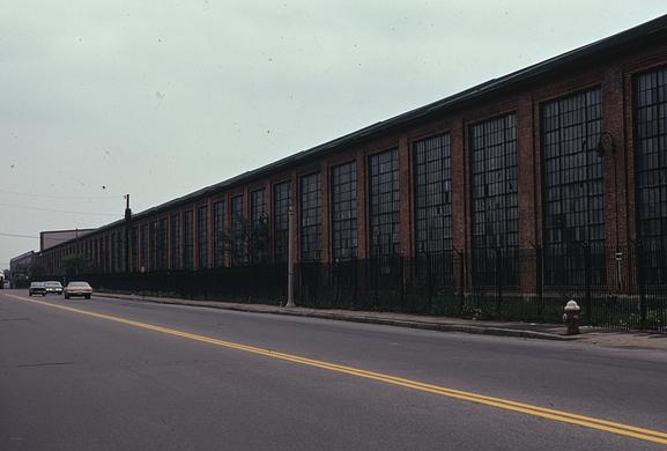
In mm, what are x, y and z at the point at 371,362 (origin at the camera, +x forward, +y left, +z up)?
(15597, -670, -2393)

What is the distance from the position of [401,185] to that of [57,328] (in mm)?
24020

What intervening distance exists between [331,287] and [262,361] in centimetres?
2953

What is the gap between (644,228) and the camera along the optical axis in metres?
30.2

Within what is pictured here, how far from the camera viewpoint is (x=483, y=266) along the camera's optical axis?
38.2 meters

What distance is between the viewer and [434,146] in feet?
147

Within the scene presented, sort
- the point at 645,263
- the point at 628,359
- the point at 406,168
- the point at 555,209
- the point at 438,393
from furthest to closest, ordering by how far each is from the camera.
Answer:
the point at 406,168 > the point at 555,209 > the point at 645,263 > the point at 628,359 > the point at 438,393

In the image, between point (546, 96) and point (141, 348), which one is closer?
point (141, 348)

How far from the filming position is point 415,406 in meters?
10.1

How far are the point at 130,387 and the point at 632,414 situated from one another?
6.69 meters

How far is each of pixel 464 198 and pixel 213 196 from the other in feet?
138

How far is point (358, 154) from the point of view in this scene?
52.6m

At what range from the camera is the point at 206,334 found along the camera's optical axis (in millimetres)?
23471

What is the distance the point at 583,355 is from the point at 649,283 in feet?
43.1

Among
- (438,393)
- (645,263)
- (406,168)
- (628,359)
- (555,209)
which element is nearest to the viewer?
(438,393)

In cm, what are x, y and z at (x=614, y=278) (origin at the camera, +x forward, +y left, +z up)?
(3101, -991, -186)

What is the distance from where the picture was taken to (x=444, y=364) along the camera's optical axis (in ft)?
49.7

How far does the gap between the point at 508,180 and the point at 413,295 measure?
6.63m

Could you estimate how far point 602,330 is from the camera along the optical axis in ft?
79.6

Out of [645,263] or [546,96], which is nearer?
[645,263]

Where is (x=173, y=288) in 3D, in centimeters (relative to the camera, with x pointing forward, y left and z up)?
(7379, 1310, -516)

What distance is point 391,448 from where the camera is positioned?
7.72 meters

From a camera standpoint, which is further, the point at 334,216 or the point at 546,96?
the point at 334,216
